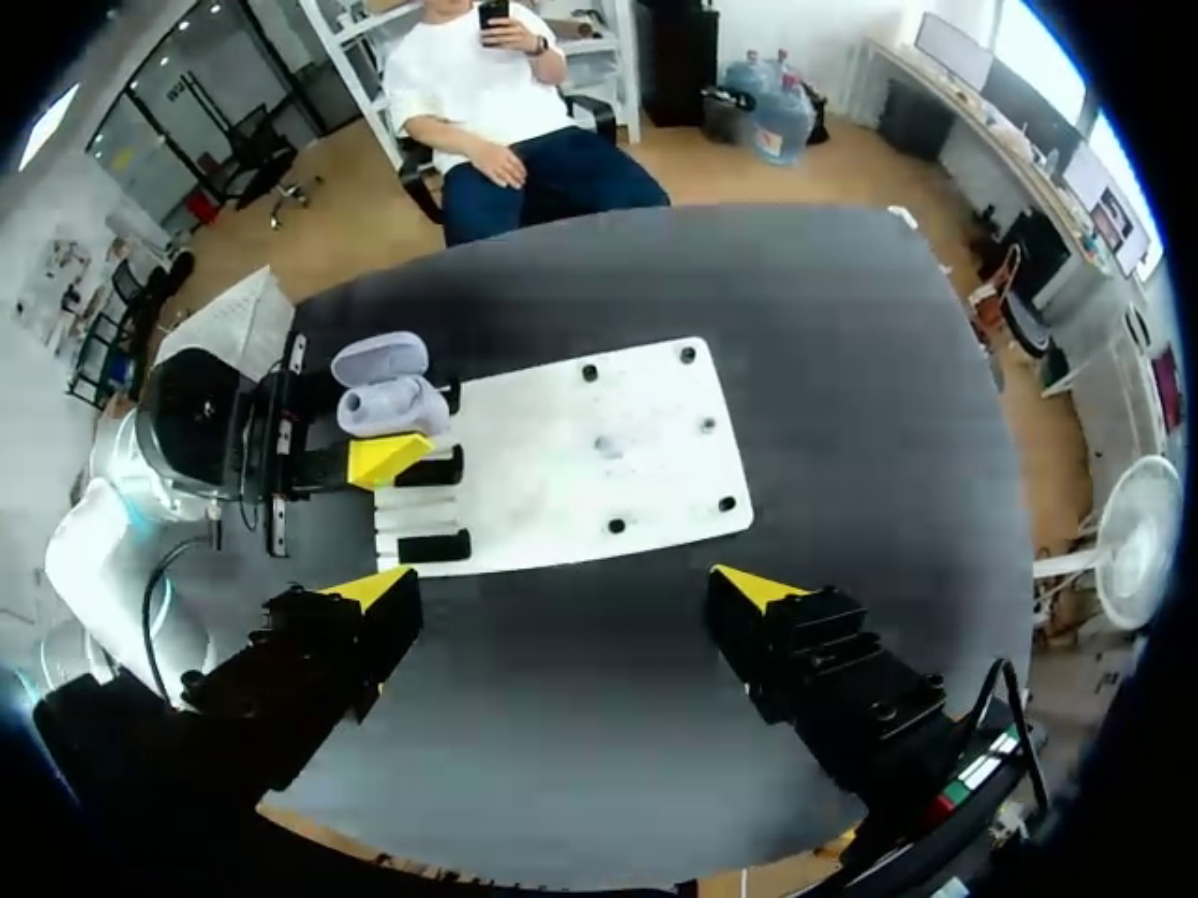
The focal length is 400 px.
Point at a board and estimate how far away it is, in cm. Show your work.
Position in the image: (599, 479)
Endpoints: (456, 484), (732, 432)
Span in the image = sqrt((732 - 456)^2 + (484 - 432)^2) = 281 px
True span ≈ 21.8 cm
Distance = focal length * true span / span in the image = 400 * 21.8 / 281 = 31.0 cm
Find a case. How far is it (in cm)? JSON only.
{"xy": [390, 390], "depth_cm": 16.0}
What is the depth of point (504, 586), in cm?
27.9
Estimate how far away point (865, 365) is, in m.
0.292
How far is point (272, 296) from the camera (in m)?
0.367
